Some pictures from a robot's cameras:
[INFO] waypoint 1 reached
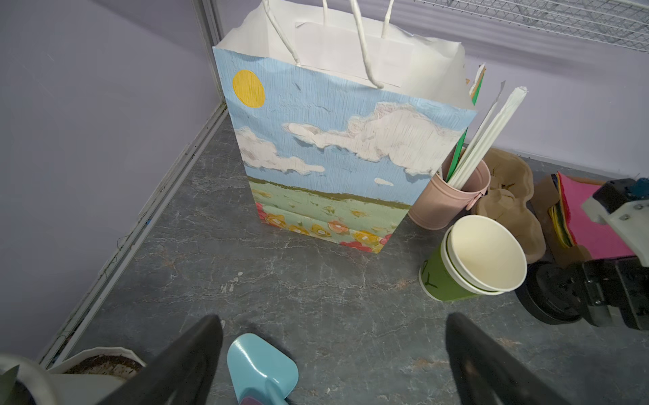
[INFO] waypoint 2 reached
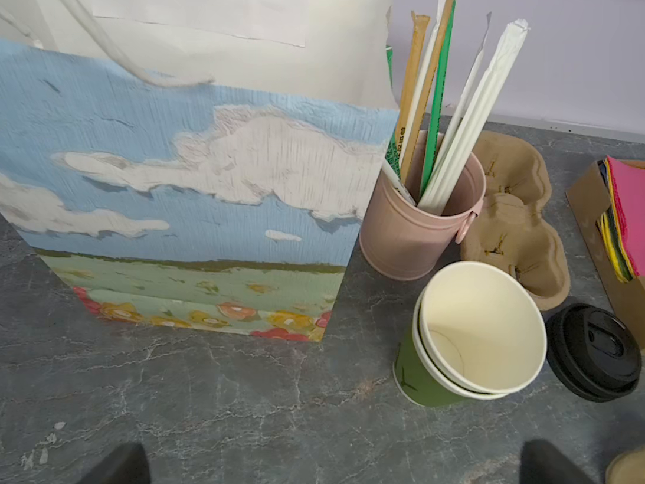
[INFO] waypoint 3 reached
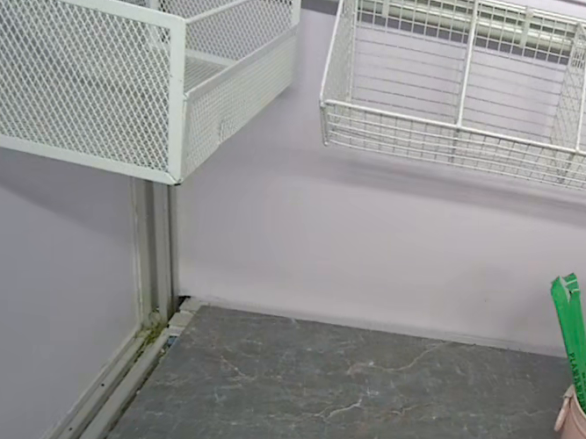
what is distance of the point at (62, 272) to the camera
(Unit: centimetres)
Around 67.2 centimetres.
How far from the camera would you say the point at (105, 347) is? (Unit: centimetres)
Around 76.9 centimetres.
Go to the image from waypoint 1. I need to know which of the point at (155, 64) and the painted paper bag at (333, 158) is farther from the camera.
The point at (155, 64).
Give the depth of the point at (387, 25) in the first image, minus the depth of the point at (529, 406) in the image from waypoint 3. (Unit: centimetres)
-40.4 centimetres.
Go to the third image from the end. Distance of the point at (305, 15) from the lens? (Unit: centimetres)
Around 24.8 centimetres.
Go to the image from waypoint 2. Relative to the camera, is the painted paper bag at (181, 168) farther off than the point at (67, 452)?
No.
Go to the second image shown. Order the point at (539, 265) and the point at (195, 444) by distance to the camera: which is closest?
The point at (195, 444).
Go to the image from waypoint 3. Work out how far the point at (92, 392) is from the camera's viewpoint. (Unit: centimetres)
Around 74.3 centimetres.
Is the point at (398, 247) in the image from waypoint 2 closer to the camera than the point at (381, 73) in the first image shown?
No.
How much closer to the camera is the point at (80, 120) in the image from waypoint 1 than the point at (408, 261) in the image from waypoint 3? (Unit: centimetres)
44.0 centimetres.
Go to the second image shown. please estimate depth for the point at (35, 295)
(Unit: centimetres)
Around 37.3 centimetres.
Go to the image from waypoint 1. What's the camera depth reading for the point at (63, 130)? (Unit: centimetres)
Around 29.5 centimetres.
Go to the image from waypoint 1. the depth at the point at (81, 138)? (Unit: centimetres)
Around 31.7 centimetres.
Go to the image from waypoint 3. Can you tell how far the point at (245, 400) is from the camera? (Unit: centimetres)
Around 66.5 centimetres.
